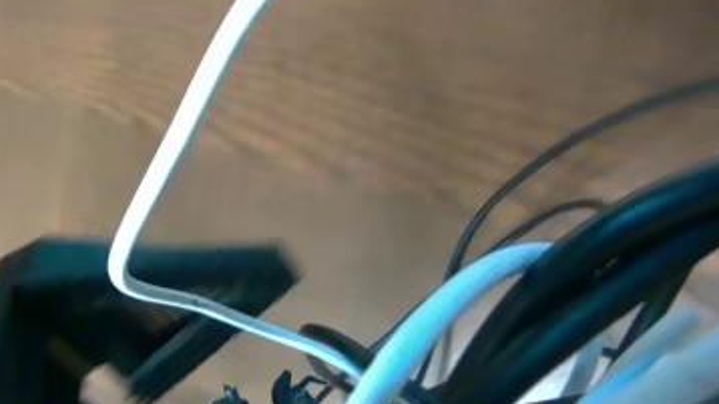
Need depth of the point at (481,81) from the camera. Measure in inches. Roughly is fine.
=> 16
Answer this for the image: the point at (697,81) closer to the camera than the point at (390,95)? Write 1 for yes and 0 for no.
=> 1
Which one is farther, camera-wise: the point at (563,41) or the point at (324,79)?
=> point at (324,79)
What depth does the camera see the point at (242,374) at (inches)? Roughly is fine.
=> 19
What depth does the camera see the point at (332,67) at (inches)? Roughly is fine.
=> 18
Now find how far the point at (242,374) is from the point at (390,95). Measure in inches. Roughly is fine.
=> 9
Give an estimate of the distance between the point at (697,81) and the point at (563,41). Measure in inches. Roughly is fine.
=> 3
how far is it the point at (332,67) to the point at (481,81)
Measure in inches. Roughly is fine.
=> 4
